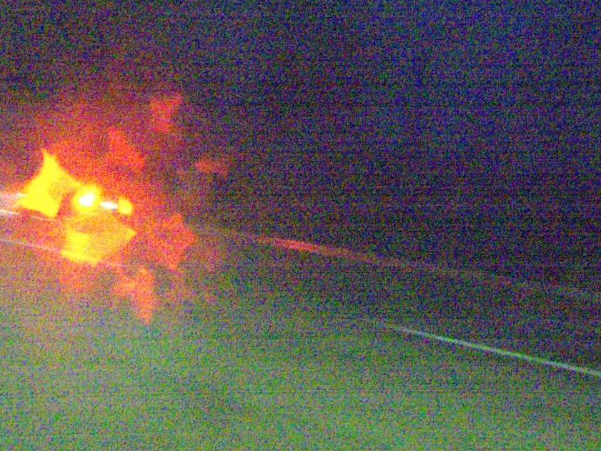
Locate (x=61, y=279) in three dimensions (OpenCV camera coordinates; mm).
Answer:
(-3401, 750, 10810)

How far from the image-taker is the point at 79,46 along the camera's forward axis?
47734 mm

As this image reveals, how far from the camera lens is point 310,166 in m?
36.1

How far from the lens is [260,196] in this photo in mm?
39982

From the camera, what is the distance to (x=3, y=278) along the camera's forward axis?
34.7ft

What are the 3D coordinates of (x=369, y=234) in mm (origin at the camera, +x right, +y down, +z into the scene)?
(3416, 402, 34425)

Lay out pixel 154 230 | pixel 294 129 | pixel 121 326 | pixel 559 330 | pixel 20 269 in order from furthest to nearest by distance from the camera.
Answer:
pixel 294 129
pixel 154 230
pixel 559 330
pixel 20 269
pixel 121 326

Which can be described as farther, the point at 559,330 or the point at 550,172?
the point at 550,172

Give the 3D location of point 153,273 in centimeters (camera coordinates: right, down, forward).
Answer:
(-261, 83, 1331)

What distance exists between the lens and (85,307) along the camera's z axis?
29.1ft

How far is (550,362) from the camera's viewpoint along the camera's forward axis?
8.80 metres

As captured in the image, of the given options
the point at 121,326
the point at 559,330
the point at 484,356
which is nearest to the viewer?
the point at 121,326

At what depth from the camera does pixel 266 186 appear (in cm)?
4303

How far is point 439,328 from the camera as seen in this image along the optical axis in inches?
394

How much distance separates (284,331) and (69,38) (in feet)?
143

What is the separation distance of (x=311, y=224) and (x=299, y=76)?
19.3 meters

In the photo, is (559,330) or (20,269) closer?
(20,269)

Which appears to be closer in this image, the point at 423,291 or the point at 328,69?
the point at 423,291

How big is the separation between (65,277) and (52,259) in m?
2.22

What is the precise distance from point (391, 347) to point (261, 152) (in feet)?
105

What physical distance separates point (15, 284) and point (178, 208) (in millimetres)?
33891

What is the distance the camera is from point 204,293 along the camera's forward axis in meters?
11.4

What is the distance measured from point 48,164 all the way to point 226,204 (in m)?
12.9
